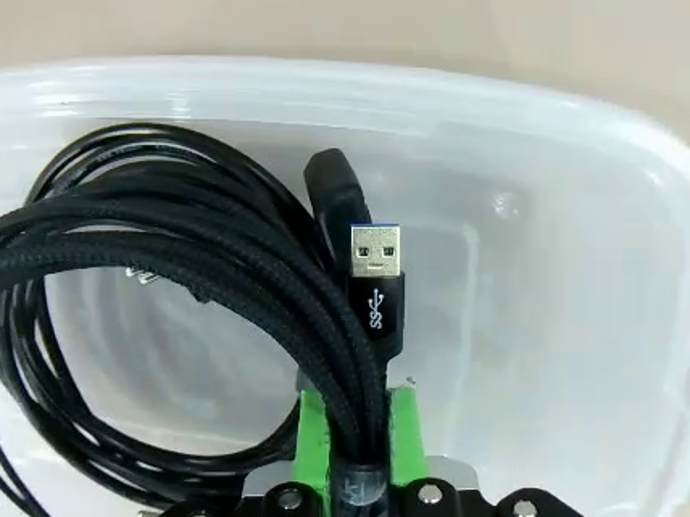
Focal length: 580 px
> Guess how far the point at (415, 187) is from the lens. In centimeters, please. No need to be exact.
22 cm
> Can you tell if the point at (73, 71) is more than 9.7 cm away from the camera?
yes
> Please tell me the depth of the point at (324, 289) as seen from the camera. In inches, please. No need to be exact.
5 in
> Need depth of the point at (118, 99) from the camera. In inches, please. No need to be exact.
9 in
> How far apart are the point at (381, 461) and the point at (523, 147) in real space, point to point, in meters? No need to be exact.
0.13 m
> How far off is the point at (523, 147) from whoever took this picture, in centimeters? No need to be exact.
21 cm
